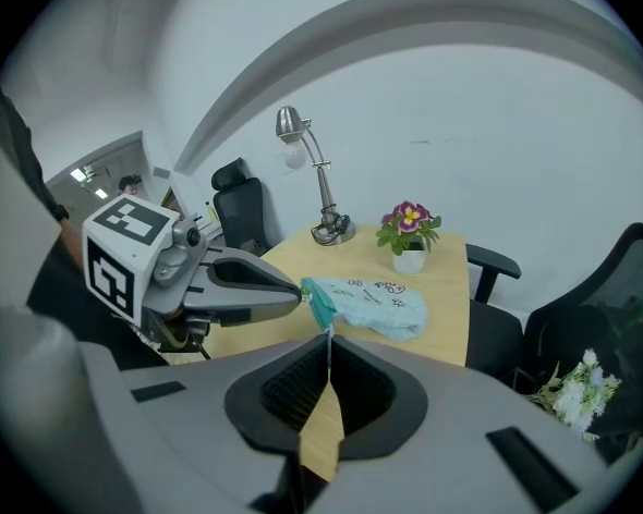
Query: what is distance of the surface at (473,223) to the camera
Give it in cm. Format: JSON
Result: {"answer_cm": 48.9}
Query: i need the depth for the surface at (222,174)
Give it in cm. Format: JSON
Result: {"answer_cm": 99.5}
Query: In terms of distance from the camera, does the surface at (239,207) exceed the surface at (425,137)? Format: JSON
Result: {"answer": true}
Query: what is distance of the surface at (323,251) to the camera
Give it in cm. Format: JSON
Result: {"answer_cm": 51.4}
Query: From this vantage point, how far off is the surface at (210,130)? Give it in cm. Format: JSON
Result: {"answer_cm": 91.7}
